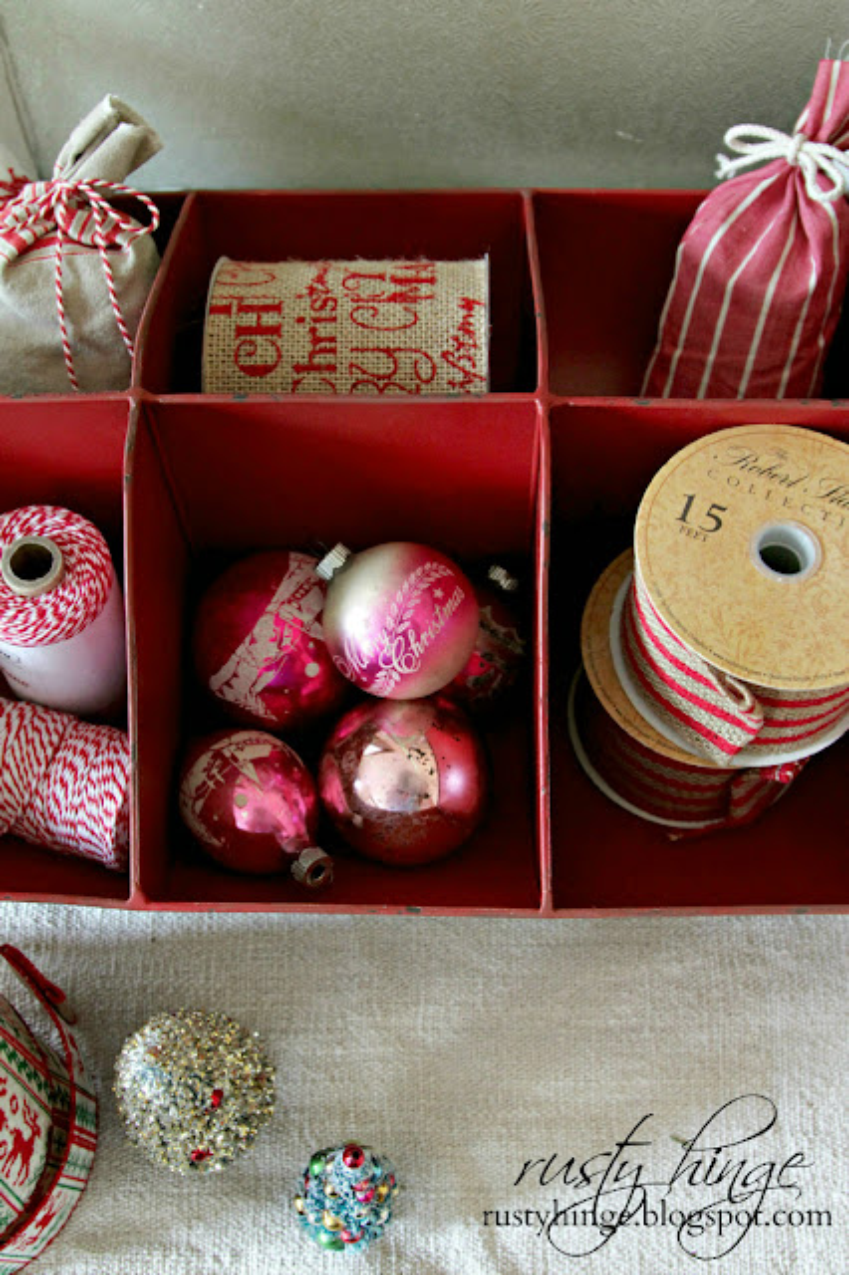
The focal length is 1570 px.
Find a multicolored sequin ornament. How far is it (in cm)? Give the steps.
Location: (194, 1090)
Edges: (172, 1015), (216, 1170)
Size in the image = √((216 − 172)² + (1170 − 1015)²) = 161 px
Real size ≈ 5.0 cm
Distance from the camera = focal length × real size / size in the image = 1570 × 5.0 / 161 = 48.8 cm
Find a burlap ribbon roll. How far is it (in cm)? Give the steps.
Location: (347, 327)
Edges: (204, 329), (487, 325)
Size in the image = √((487 − 204)² + (329 − 325)²) = 283 px
Real size ≈ 9.6 cm
Distance from the camera = focal length × real size / size in the image = 1570 × 9.6 / 283 = 53.3 cm
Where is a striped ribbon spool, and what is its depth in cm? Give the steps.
Location: (644, 746)
Edges: (580, 632), (720, 827)
Size in the image = √((720 − 580)² + (827 − 632)²) = 240 px
Real size ≈ 8.2 cm
Distance from the camera = focal length × real size / size in the image = 1570 × 8.2 / 240 = 53.6 cm
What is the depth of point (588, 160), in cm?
60.8
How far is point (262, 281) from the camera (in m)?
0.537
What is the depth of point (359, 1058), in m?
0.529
